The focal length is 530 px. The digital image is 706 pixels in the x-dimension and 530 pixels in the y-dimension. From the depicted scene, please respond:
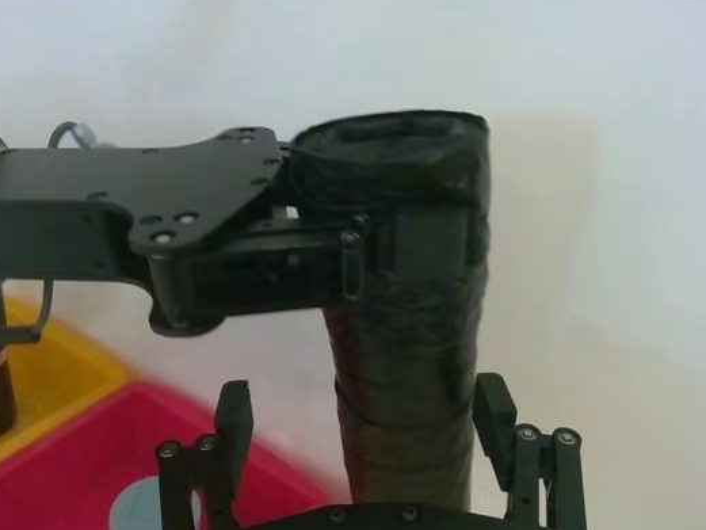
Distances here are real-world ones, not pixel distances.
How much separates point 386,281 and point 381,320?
0.012 m

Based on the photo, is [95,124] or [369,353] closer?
[369,353]

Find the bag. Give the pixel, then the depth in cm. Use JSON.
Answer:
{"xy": [409, 358], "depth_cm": 14.3}

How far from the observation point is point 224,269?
0.117 meters

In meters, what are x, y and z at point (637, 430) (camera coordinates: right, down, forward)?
(0.135, 0.079, 0.253)

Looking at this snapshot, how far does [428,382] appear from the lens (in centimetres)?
14.8

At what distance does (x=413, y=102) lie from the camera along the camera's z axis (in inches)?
9.80

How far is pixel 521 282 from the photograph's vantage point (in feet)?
0.838

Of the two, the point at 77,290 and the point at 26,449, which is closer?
the point at 26,449

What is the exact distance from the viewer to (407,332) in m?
0.139

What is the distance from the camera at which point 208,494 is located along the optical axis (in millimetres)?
127

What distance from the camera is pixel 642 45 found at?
7.75 inches

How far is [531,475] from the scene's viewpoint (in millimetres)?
137

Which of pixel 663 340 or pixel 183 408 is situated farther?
pixel 183 408

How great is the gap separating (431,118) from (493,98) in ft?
0.349

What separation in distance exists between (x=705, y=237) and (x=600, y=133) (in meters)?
0.057

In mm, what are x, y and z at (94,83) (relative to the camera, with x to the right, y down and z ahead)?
(-171, -120, 347)

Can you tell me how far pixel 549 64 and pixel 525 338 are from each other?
127 millimetres
